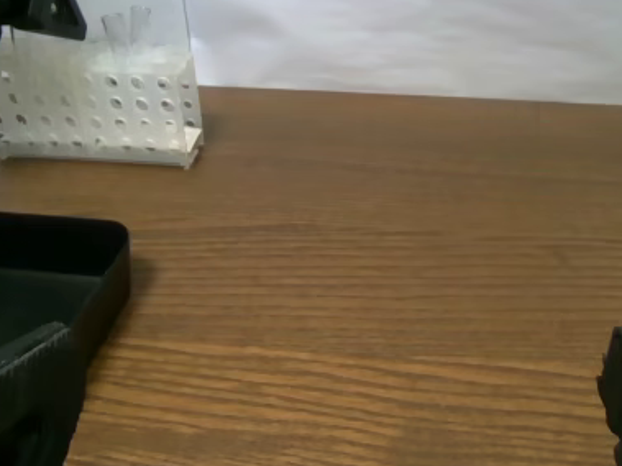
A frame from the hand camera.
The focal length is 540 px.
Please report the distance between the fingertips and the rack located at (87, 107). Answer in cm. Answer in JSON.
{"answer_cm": 42.2}
